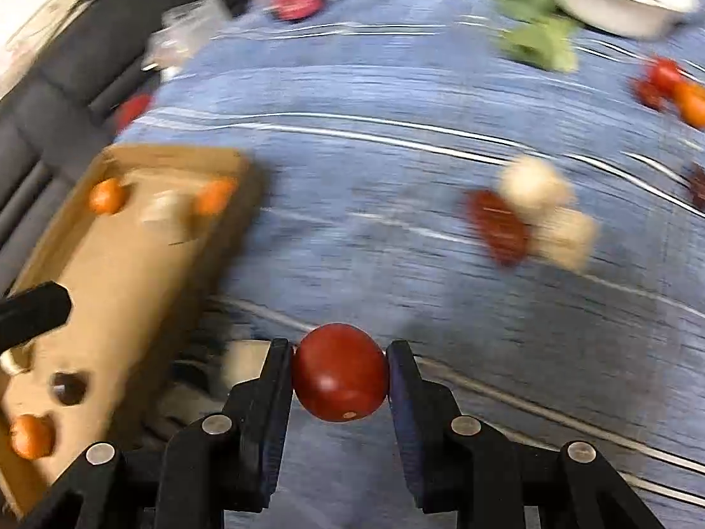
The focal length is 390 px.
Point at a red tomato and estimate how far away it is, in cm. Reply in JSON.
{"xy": [339, 370], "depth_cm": 10.7}
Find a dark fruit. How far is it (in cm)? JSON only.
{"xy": [501, 230], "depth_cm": 17.1}
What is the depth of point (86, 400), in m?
0.226
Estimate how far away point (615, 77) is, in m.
0.211
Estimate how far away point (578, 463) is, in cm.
6.0
